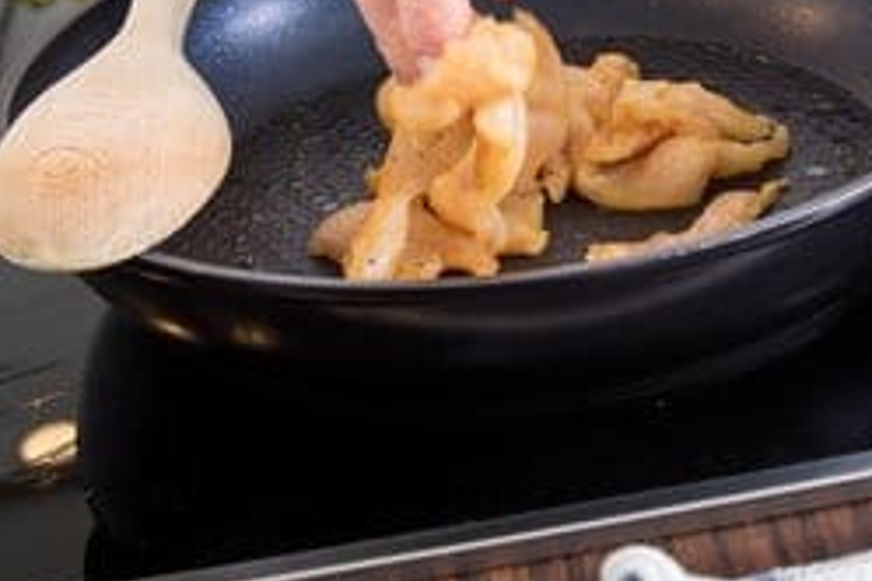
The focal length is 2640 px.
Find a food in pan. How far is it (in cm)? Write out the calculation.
Pixel: (541, 155)
Opposite edges: (320, 222), (779, 124)
Apparent span = √((779 - 320)² + (222 - 124)²) = 469 px
True span ≈ 13.0 cm
Distance = focal length · true span / apparent span = 2640 · 13.0 / 469 = 73.2 cm
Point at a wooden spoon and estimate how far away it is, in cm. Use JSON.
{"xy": [127, 106], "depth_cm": 72.2}
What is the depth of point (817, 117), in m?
0.814
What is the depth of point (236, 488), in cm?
67.2
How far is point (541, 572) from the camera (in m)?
0.638
